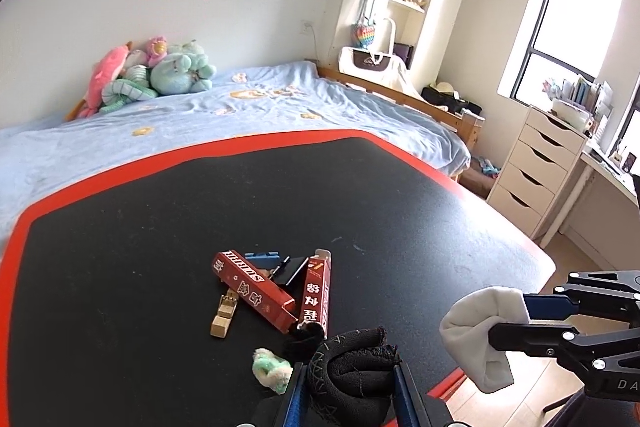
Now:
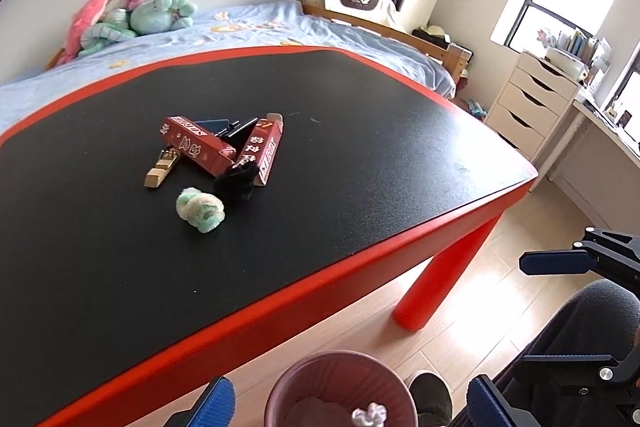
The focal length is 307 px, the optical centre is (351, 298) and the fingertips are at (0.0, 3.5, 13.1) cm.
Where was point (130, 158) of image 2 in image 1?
[186, 292]
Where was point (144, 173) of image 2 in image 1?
[208, 321]
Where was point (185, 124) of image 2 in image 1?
[239, 264]
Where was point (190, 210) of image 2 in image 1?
[271, 379]
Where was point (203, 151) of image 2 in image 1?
[264, 303]
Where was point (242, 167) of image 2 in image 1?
[308, 330]
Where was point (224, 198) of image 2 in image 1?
[295, 360]
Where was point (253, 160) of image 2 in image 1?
[315, 318]
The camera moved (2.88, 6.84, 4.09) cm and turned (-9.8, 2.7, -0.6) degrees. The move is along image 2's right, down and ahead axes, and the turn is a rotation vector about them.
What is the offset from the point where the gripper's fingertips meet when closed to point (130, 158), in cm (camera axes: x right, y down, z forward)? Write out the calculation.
In image 1: (186, 292)
Lens distortion: too large to triangulate
Depth: about 18.3 cm
Right of the camera: about -18.1 cm
Down from the camera: about -11.4 cm
From the fingertips = (right, down, depth) - fingertips = (-18.1, -11.4, 18.3) - (0.0, 3.5, 13.1) = (-18.1, -14.9, 5.2) cm
Would the fingertips close on that exact spot? no
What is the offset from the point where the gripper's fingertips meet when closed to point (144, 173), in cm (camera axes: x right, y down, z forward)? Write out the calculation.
In image 1: (208, 321)
Lens distortion: too large to triangulate
Depth: about 17.8 cm
Right of the camera: about -15.7 cm
Down from the camera: about -9.4 cm
From the fingertips = (right, down, depth) - fingertips = (-15.7, -9.4, 17.8) - (0.0, 3.5, 13.1) = (-15.7, -12.9, 4.7) cm
Would the fingertips close on that exact spot? no
